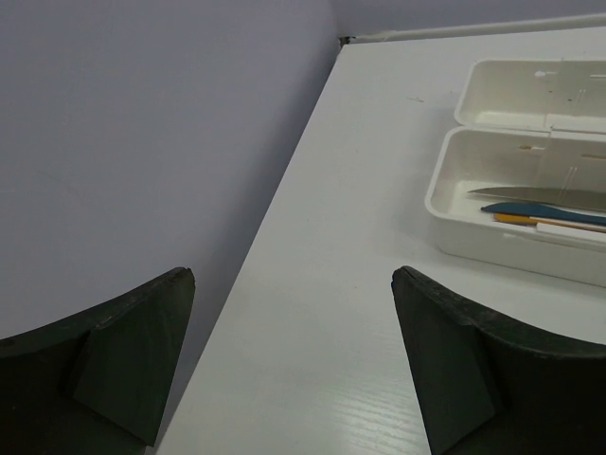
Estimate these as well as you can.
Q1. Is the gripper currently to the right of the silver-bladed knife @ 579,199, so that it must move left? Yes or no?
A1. no

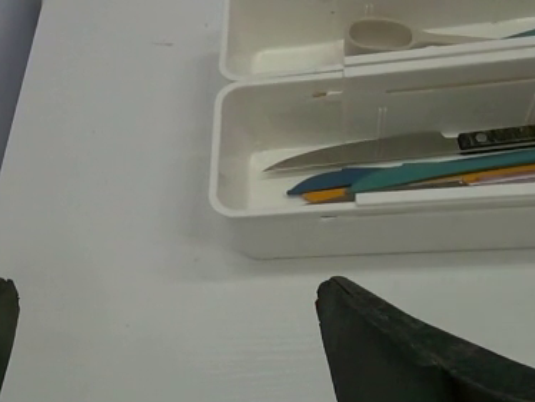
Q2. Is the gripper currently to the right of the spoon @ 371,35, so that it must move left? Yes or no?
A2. no

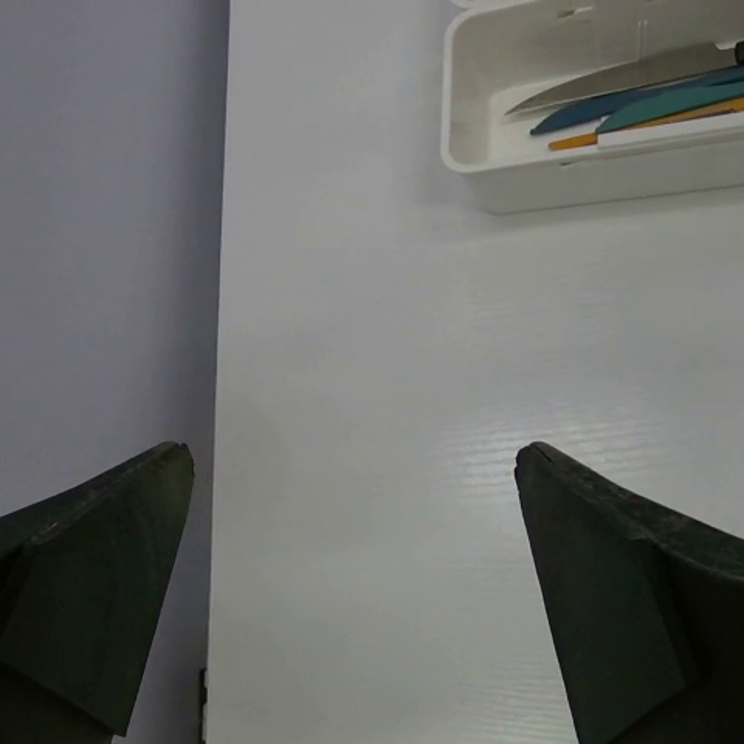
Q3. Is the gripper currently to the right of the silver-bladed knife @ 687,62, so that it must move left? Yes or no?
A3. no

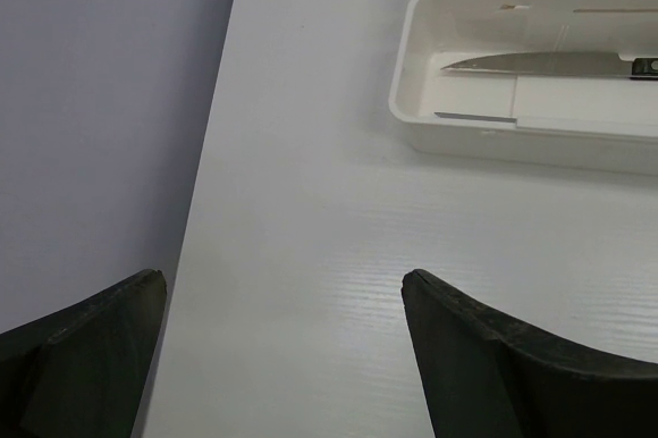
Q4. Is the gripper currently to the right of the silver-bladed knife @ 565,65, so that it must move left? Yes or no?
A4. no

